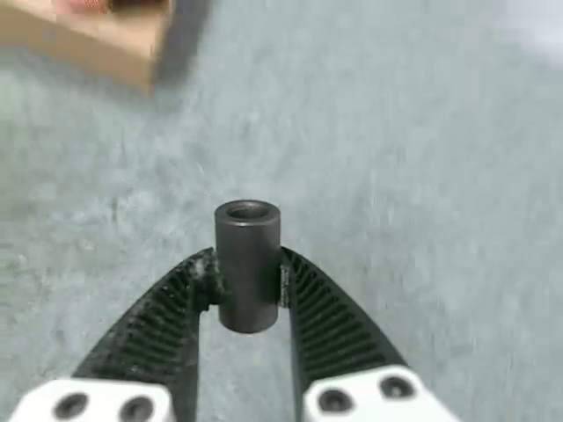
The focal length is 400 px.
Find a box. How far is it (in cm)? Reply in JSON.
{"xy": [89, 40], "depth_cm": 22.6}
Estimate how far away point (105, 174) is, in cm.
23.9
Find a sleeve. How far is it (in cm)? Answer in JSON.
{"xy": [246, 236], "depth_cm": 10.6}
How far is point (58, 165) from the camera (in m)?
0.23
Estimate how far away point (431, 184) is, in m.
0.32
